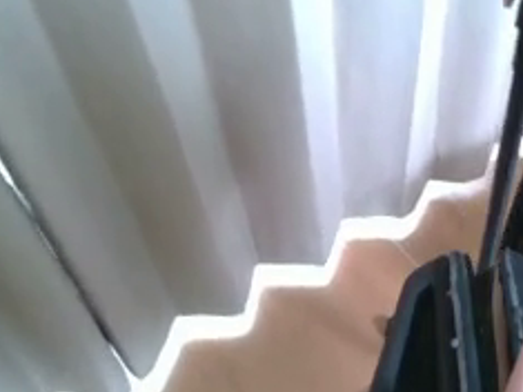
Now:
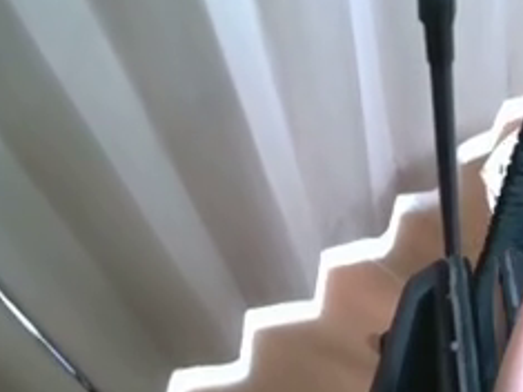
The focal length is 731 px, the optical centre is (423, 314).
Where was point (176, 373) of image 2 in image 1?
[180, 318]
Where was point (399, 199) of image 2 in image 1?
[430, 184]
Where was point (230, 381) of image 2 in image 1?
[232, 336]
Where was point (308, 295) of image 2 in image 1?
[320, 261]
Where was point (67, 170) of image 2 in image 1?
[113, 96]
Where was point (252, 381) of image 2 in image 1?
[254, 339]
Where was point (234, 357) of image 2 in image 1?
[239, 310]
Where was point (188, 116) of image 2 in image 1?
[242, 63]
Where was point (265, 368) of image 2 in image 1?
[268, 327]
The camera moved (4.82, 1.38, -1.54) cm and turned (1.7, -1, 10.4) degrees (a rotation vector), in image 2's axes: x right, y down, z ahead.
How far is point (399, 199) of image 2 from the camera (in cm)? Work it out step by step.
In image 1: (430, 184)
Lens distortion: small
Corrected for the turn = (430, 184) rotated by (-1.7, 1, -10.4) degrees = (421, 206)
Disparity in x = 421 - 399 = 22 px
Pixels from centre = 421 - 423 = -2 px
Depth = (focal length · move right - pixels from centre · move ahead) / disparity = (731 · 4.82 - (-2) · (-1.54)) / 22 = (3523.42 - 3.08) / 22 = 3520.34 / 22 = 160.0 cm
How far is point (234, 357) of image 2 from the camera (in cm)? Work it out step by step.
In image 1: (239, 310)
Lens distortion: small
Corrected for the turn = (239, 310) rotated by (-1.7, 1, -10.4) degrees = (257, 364)
Disparity in x = 257 - 234 = 23 px
Pixels from centre = 257 - 423 = -166 px
Depth = (focal length · move right - pixels from centre · move ahead) / disparity = (731 · 4.82 - (-166) · (-1.54)) / 23 = (3523.42 - 255.64) / 23 = 3267.78 / 23 = 142.1 cm
